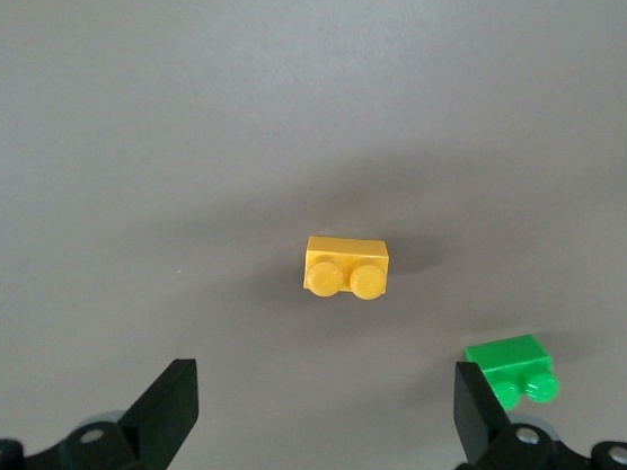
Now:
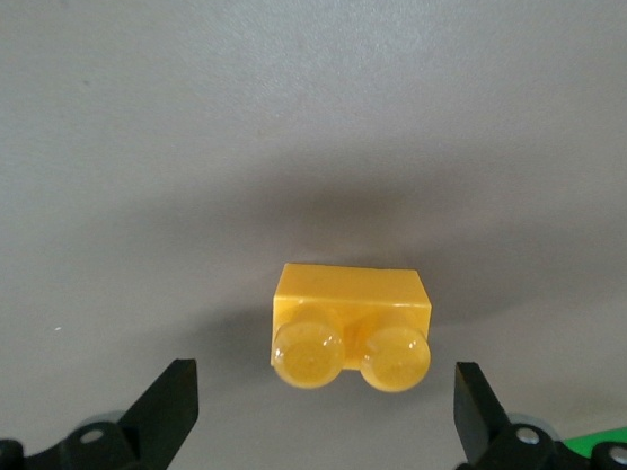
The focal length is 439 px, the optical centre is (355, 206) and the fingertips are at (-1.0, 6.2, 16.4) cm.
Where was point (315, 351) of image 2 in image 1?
[328, 277]
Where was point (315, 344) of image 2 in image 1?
[328, 274]
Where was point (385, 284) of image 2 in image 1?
[365, 247]
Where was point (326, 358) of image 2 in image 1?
[334, 281]
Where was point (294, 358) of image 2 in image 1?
[318, 281]
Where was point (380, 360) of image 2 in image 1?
[361, 282]
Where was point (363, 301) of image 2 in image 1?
[353, 254]
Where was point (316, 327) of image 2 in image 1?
[329, 265]
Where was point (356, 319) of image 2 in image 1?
[350, 263]
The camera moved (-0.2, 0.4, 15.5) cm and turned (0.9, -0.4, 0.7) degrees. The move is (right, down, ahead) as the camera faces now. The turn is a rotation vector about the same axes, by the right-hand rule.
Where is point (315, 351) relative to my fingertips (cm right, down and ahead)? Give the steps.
Same point in image 1: (328, 277)
Lens distortion: small
Without the rotation = (328, 277) rotated by (-0.9, 0.4, -0.7) degrees = (332, 284)
Shift in y = 284 − 351 = -67 px
Pixels from centre = 284 − 206 = 78 px
Depth = (focal length × move down − pixels from centre × move ahead) ÷ shift = (439 × 0.4 − 78 × 15.5) ÷ (-67) = (175.6 − 1209) ÷ (-67) = -1033.4 ÷ (-67) = 15.4 cm
Right of the camera = (x − centre x) × depth ÷ focal length = (315 − 355) × 15.4 ÷ 439 = -1.4 cm
Down from the camera = (y − centre y) × depth ÷ focal length = (351 − 206) × 15.4 ÷ 439 = 5.1 cm
From the fingertips = (right, down, depth) − fingertips = (-1.4, 5.1, 15.4) − (-1.0, 6.2, 16.4) = (-0.4, -1.1, -1.0) cm
If I closed now, would that point be between the fingertips? maybe
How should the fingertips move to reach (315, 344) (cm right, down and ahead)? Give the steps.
Same point in image 1: (328, 274)
Lens distortion: small
Without the rotation = (328, 274) rotated by (-0.9, 0.4, -0.7) degrees = (332, 281)
Shift in y = 281 − 344 = -63 px
Pixels from centre = 281 − 206 = 75 px
Depth = (focal length × move down − pixels from centre × move ahead) ÷ shift = (439 × 0.4 − 75 × 15.5) ÷ (-63) = (175.6 − 1162.5) ÷ (-63) = -986.9 ÷ (-63) = 15.7 cm
Right of the camera = (x − centre x) × depth ÷ focal length = (315 − 355) × 15.7 ÷ 439 = -1.4 cm
Down from the camera = (y − centre y) × depth ÷ focal length = (344 − 206) × 15.7 ÷ 439 = 4.9 cm
From the fingertips = (right, down, depth) − fingertips = (-1.4, 4.9, 15.7) − (-1.0, 6.2, 16.4) = (-0.4, -1.3, -0.7) cm
If I closed now, would that point be between the fingertips? maybe
